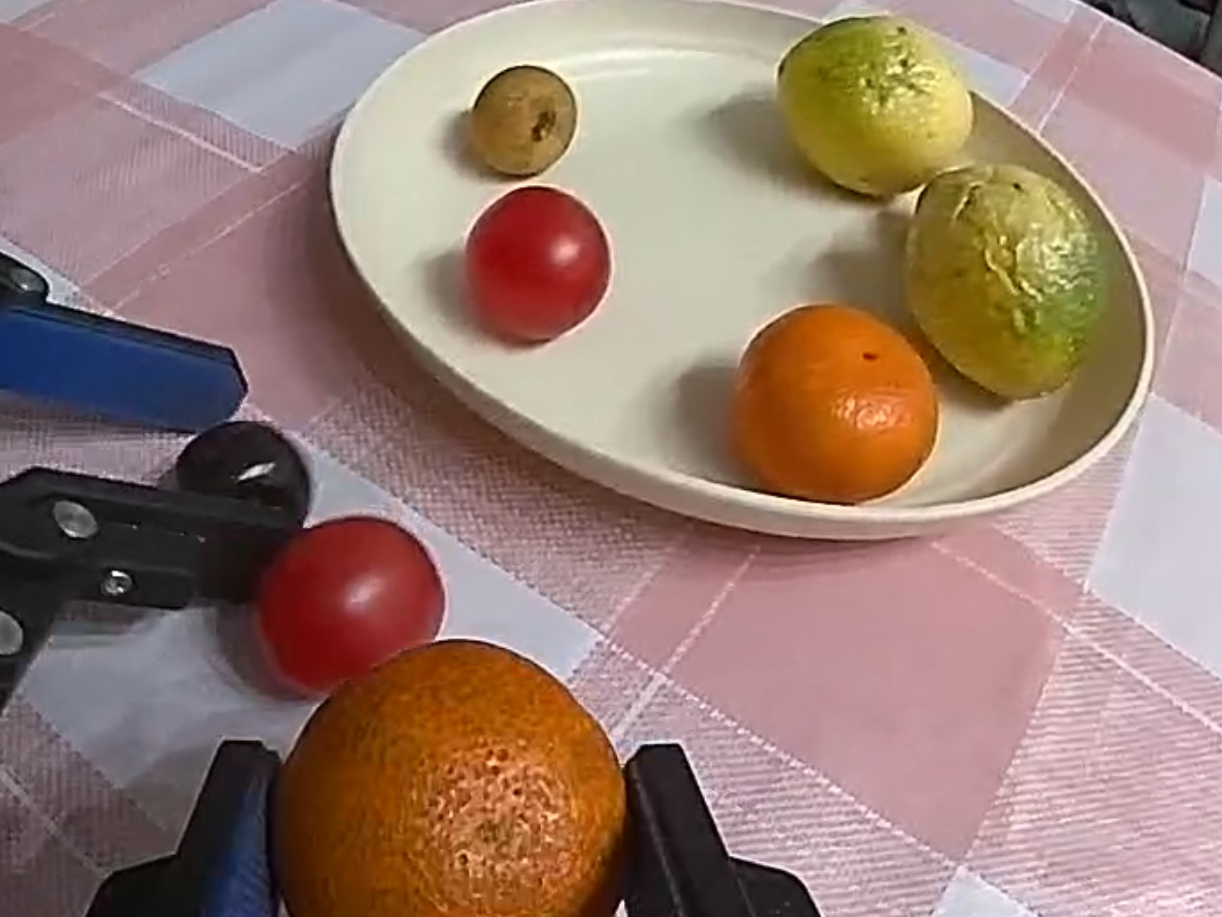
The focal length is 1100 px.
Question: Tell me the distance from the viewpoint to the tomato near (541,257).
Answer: approximately 8.4 inches

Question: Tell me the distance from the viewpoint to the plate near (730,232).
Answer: approximately 10.3 inches

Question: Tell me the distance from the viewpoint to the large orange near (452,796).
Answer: approximately 4.1 inches

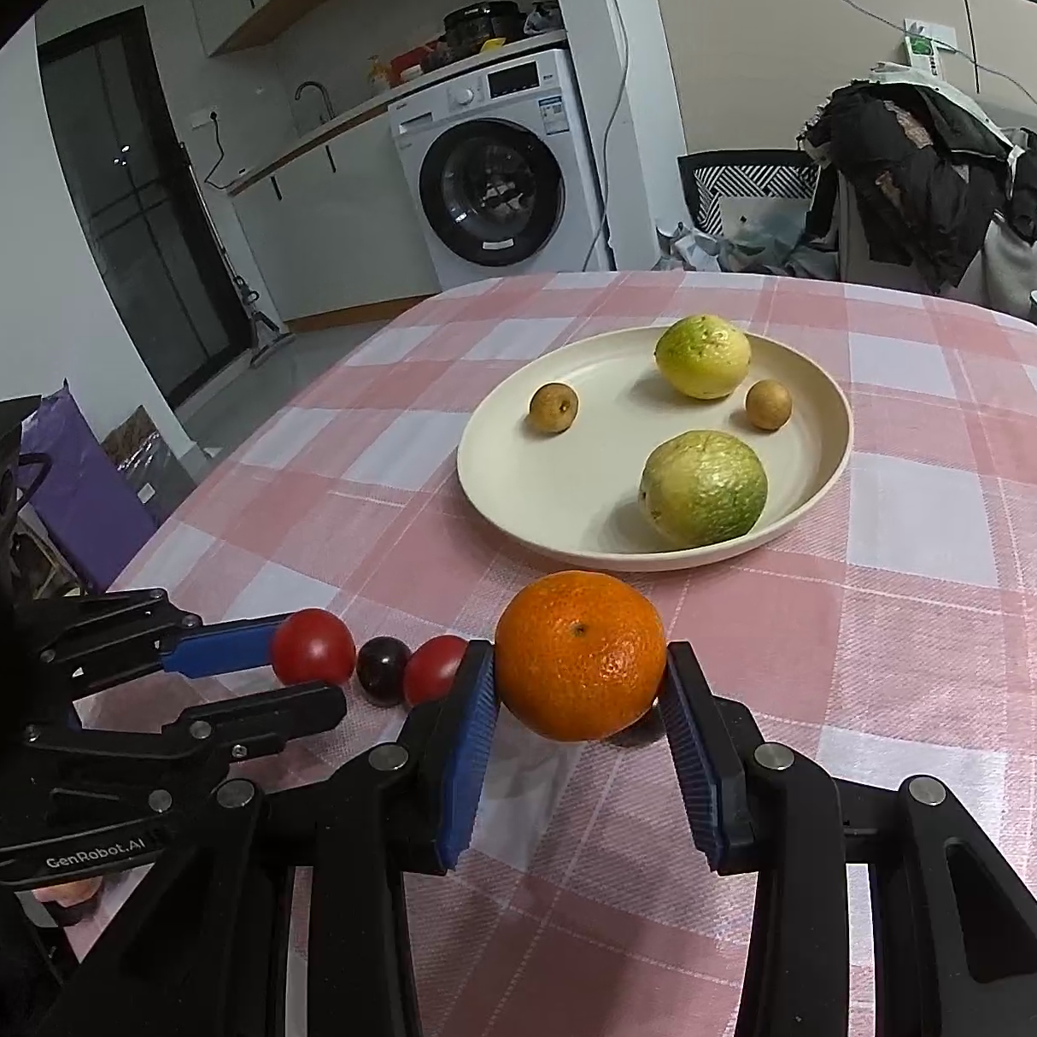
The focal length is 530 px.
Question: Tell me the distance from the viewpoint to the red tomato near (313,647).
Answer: approximately 5.8 inches

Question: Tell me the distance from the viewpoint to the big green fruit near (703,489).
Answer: approximately 7.1 inches

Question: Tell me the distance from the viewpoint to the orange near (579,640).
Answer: approximately 4.2 inches

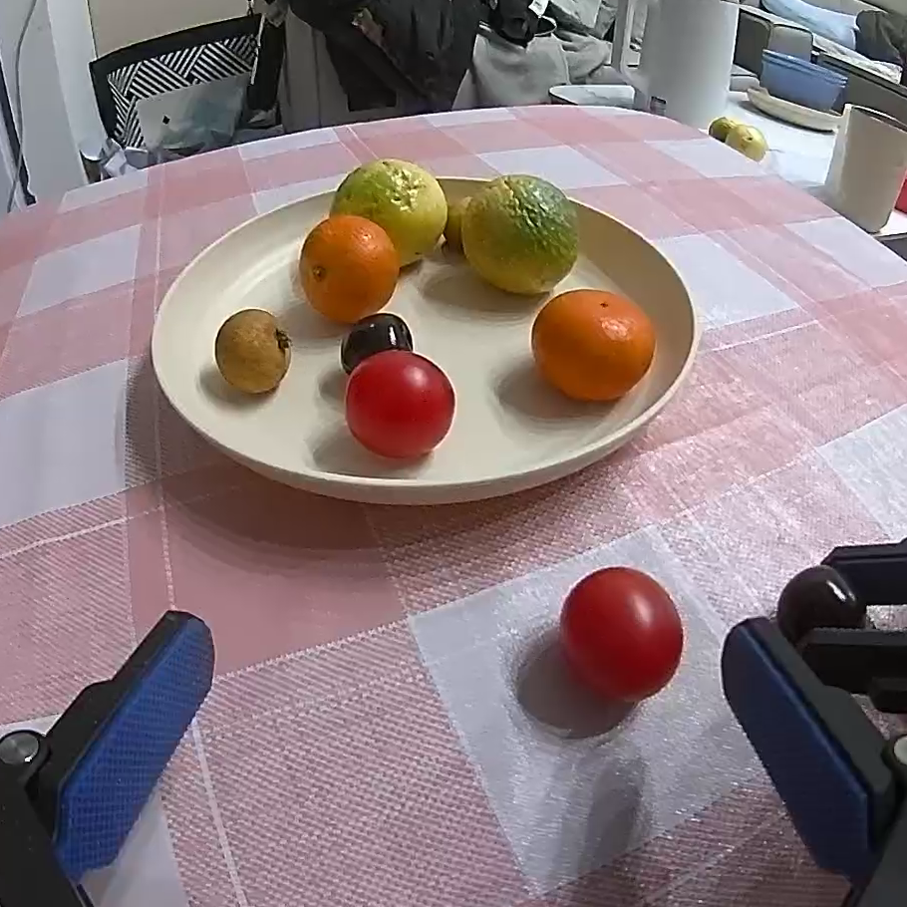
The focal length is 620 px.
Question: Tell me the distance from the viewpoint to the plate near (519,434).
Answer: approximately 7.6 inches

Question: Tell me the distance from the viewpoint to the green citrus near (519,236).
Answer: approximately 8.7 inches

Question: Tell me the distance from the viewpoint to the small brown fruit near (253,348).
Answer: approximately 7.5 inches

